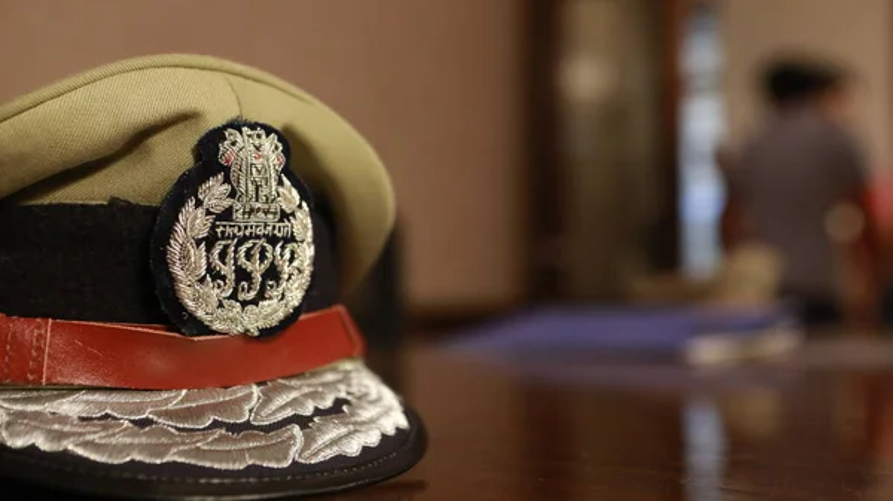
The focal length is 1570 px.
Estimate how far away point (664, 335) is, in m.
3.209
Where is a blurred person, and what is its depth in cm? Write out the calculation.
Pixel: (801, 183)
Edges: (798, 61), (807, 323)
Size in pixels = √((807 − 798)² + (323 − 61)²) = 262 px
Real size ≈ 80.0 cm
Depth = focal length × real size / size in pixels = 1570 × 80.0 / 262 = 479.4 cm
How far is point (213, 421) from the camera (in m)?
1.899
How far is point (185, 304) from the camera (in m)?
1.924
